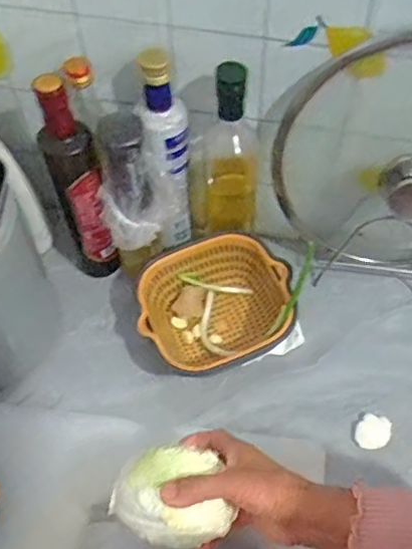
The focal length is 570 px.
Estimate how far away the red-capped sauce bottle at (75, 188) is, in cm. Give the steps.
Edges: (43, 73), (109, 275)
True span ≈ 24.9 cm
Span in pixels = √((109 − 43)² + (275 − 73)²) = 213 px
Distance from the camera = focal length × true span / span in pixels = 570 × 24.9 / 213 = 66.6 cm
